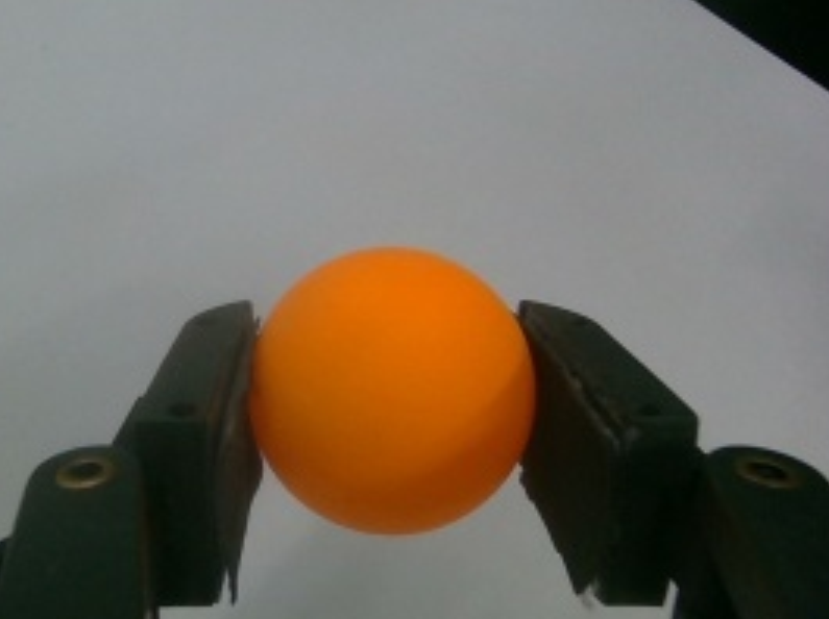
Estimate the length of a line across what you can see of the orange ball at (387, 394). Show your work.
Physical size ≈ 3.5 cm
Edge pixels: (291, 491), (490, 292)
Size in pixels = √((490 − 291)² + (491 − 292)²) = 281 px
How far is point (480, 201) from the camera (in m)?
0.28
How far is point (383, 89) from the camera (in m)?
0.31
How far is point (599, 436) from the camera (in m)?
0.07
